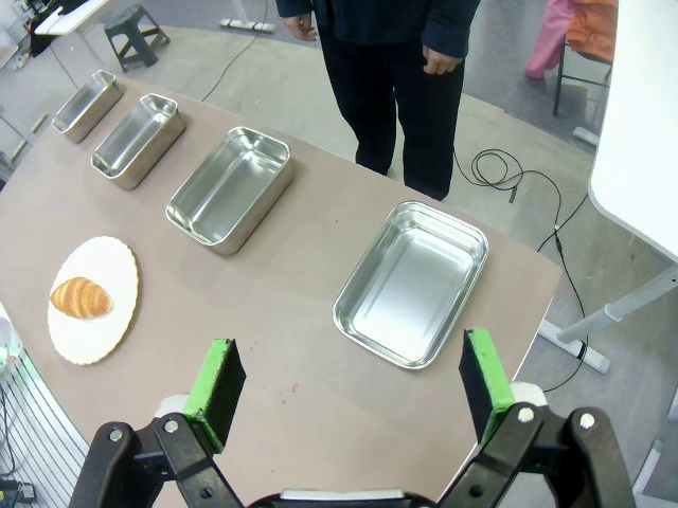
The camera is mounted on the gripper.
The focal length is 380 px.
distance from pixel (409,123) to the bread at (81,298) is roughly 0.921 metres
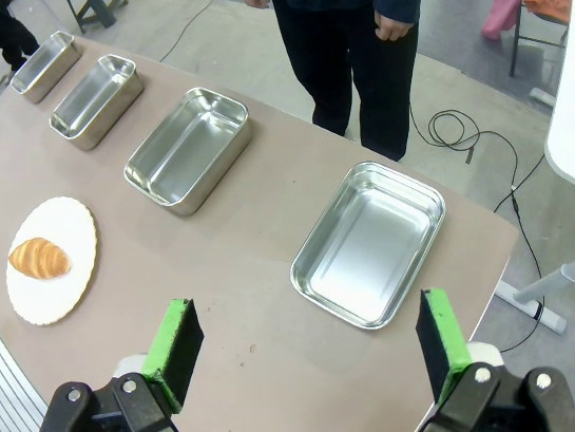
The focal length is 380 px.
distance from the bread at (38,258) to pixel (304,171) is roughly 0.441 metres
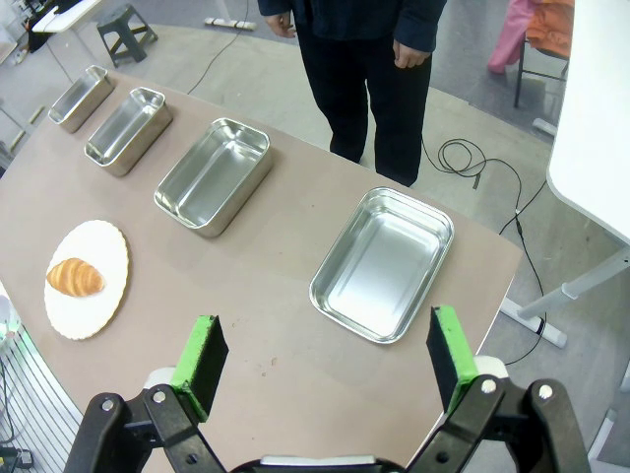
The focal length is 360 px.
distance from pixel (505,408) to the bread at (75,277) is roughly 0.627 metres
